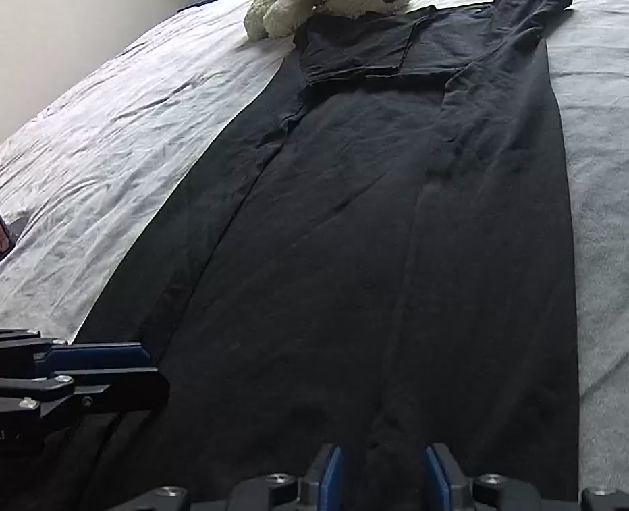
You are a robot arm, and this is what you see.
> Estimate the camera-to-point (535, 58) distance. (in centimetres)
33.1cm, roughly.
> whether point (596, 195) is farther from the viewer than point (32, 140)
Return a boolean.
False
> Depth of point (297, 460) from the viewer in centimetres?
Roughly 16.6cm from the viewpoint.
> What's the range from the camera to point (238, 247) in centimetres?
Point (238, 247) sits about 28.1cm away.
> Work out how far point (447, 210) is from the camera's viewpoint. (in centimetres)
About 23.7cm.
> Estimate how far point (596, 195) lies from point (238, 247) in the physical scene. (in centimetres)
About 19.0cm apart.
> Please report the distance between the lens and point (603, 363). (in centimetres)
Maybe 14.8cm.
